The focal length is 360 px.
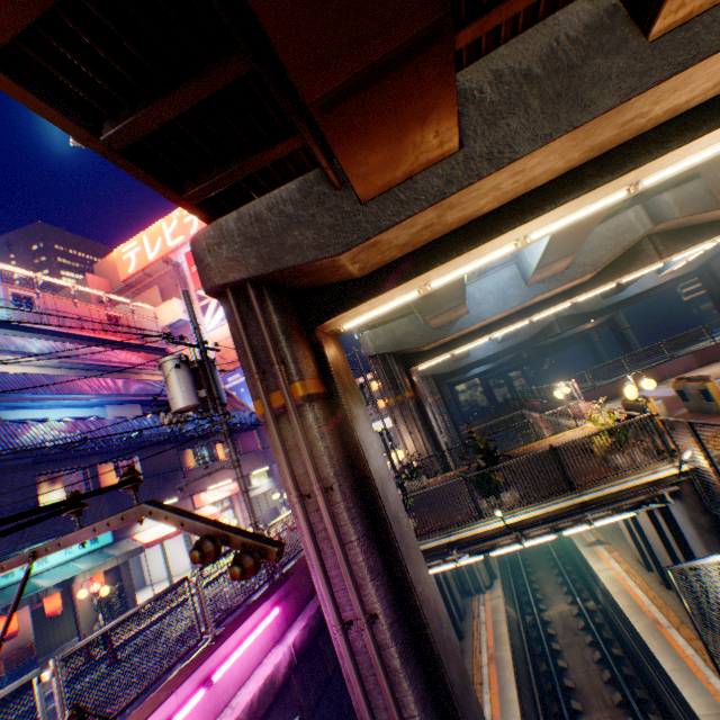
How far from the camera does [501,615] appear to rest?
1628 centimetres

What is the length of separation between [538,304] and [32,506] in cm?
2445

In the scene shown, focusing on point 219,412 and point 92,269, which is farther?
point 92,269

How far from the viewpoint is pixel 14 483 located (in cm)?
1254

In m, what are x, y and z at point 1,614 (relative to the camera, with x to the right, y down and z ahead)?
(-11.08, 7.88, 11.13)

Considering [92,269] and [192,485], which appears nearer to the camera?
[192,485]

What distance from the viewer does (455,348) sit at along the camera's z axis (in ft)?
70.6

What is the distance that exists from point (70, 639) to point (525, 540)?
65.3 feet

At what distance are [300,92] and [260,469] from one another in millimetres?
25187

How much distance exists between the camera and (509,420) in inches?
1715

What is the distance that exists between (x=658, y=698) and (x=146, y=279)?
44.8 meters

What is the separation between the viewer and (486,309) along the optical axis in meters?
19.8

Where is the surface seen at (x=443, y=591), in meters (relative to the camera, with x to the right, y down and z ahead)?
(3.77, 10.40, 16.19)

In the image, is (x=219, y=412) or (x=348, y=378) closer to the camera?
(x=348, y=378)

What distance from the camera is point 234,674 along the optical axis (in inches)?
252

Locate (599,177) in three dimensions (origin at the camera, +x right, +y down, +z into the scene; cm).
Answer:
(489, -374, 736)

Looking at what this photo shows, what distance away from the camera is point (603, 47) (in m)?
6.23

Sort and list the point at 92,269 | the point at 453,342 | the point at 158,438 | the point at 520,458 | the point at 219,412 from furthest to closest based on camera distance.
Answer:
the point at 92,269 → the point at 453,342 → the point at 158,438 → the point at 219,412 → the point at 520,458

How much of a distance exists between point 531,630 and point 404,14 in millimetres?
21791

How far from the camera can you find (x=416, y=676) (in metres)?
6.93

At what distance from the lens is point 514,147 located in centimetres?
651

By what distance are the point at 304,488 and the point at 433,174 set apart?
6.88m

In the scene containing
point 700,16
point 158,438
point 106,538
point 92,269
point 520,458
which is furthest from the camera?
point 92,269
